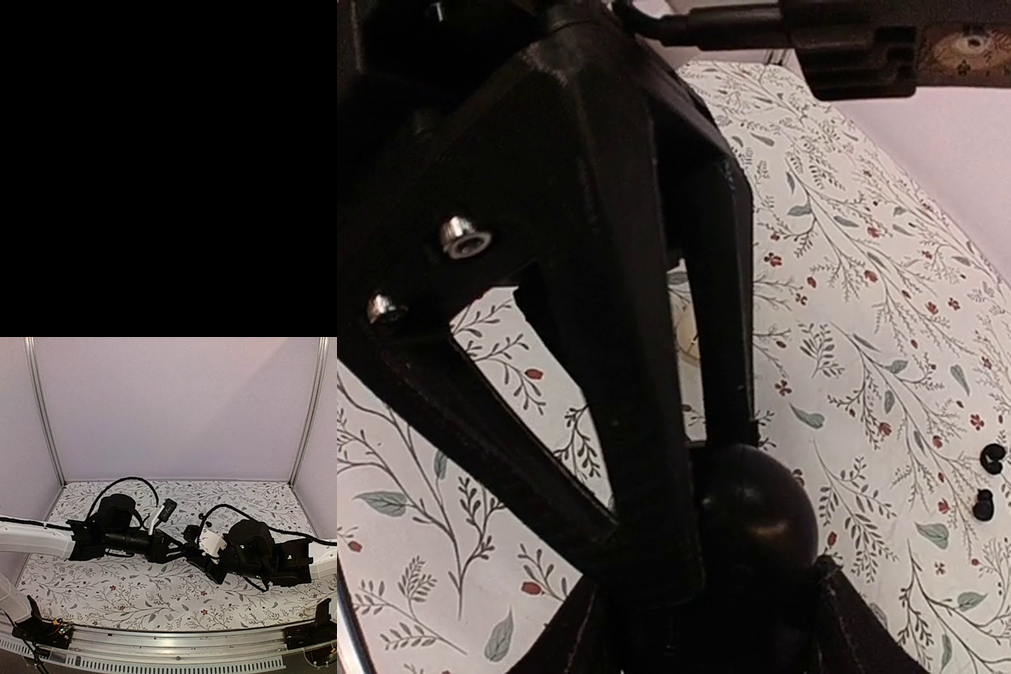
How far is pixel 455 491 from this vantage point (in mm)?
244

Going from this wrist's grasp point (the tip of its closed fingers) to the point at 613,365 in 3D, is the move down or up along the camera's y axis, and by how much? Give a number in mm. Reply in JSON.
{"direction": "up", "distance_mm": 48}

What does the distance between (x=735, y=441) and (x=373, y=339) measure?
73mm

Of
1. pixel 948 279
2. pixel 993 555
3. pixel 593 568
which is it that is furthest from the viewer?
pixel 948 279

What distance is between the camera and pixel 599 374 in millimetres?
58

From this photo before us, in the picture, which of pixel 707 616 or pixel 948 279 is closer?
pixel 707 616

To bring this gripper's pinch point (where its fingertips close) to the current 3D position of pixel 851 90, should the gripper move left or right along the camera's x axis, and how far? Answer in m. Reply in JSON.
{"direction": "right", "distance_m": 0.025}

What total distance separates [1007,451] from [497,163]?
45.2 cm

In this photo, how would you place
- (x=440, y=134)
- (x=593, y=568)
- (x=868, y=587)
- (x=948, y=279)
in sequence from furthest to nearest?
(x=948, y=279)
(x=868, y=587)
(x=593, y=568)
(x=440, y=134)

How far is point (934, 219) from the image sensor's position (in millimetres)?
534

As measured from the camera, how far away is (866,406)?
34.2 cm

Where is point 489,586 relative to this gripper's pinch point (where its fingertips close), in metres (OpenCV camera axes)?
(-0.108, 0.080, 0.126)

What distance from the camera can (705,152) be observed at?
9.4 cm

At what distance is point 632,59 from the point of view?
0.063 m

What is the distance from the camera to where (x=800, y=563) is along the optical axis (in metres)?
0.074

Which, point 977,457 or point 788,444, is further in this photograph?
point 977,457

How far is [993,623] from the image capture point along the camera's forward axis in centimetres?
25.3

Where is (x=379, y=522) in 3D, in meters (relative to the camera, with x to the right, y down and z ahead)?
(-0.167, 0.104, 0.221)

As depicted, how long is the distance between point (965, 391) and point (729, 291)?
379mm

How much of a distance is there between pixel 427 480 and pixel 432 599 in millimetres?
68

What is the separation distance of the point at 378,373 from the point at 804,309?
354 mm

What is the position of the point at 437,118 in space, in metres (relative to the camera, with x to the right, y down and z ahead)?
(-0.031, -0.028, 0.053)

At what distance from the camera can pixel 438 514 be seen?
234mm

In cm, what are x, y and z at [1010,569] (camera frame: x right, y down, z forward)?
(26.2, 18.6, 28.1)

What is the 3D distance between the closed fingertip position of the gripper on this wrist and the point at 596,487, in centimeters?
18.4

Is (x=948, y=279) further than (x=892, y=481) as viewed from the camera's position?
Yes

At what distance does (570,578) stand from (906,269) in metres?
0.422
